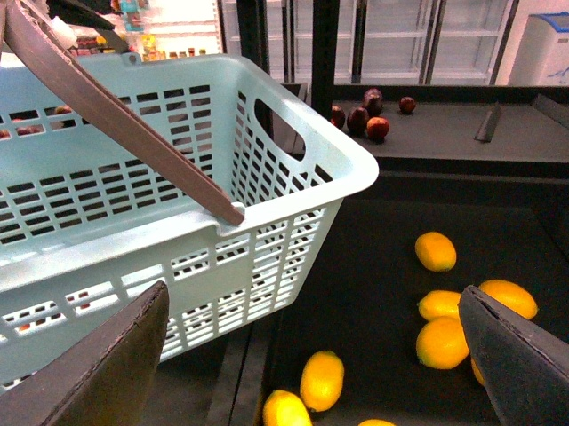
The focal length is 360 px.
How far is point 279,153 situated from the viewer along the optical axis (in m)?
0.36

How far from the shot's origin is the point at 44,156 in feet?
1.21

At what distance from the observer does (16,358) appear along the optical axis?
0.21 m

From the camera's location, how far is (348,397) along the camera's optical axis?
478mm

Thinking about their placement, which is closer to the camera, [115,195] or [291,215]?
[291,215]

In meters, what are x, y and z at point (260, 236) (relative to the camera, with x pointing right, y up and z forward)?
(-0.016, -0.013, 0.242)

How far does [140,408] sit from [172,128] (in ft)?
1.27

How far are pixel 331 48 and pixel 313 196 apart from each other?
0.65 meters

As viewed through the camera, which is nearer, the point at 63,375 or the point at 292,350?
the point at 63,375

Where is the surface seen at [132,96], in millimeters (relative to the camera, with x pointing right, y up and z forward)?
(-166, 132, 384)

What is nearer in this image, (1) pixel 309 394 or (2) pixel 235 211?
(2) pixel 235 211

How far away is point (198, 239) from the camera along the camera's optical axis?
0.20 metres

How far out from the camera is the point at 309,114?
0.32 m

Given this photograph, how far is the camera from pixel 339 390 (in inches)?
18.07

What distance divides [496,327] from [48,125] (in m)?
0.41

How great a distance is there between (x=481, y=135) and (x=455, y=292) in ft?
2.43

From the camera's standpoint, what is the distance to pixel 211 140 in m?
0.46
